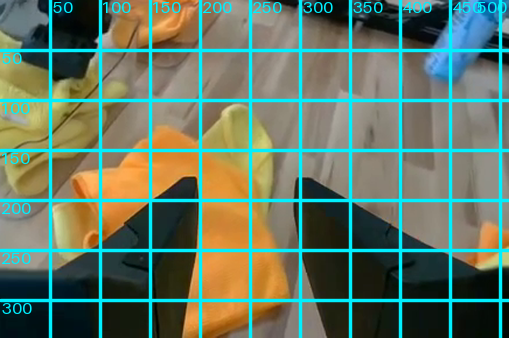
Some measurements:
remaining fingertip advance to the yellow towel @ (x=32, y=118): 24.1 cm
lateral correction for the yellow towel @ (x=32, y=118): Left: 18.5 cm
